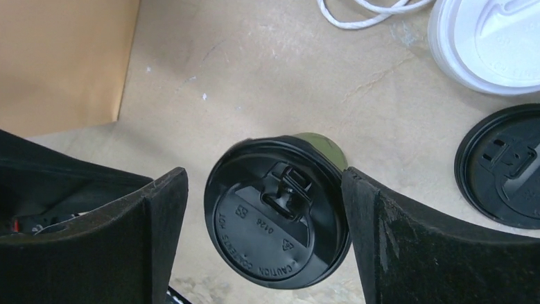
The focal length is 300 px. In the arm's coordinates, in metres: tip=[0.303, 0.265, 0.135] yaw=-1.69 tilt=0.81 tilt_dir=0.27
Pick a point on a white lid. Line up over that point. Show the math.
White lid: pixel (493, 15)
Spot straight below the gripper: (268, 170)
Error right in the image ≈ 0.109 m
Error up in the image ≈ 0.084 m
Image right, in the arm's axes = (cos(yaw), sin(yaw)) = (cos(-1.69), sin(-1.69)) = (-0.119, -0.993)
Image up, in the arm's axes = (-sin(yaw), cos(yaw)) = (0.993, -0.119)
Move = error right · image right + error up · image up = 0.109 · (-0.119, -0.993) + 0.084 · (0.993, -0.119) = (0.070, -0.118) m
Target = tip + move = (0.303, 0.265) + (0.070, -0.118) = (0.373, 0.147) m
Distance to move = √(0.070² + (-0.118)²) = 0.137 m
Already lined up (within 0.02 m)? 0.137 ≥ 0.02, so no
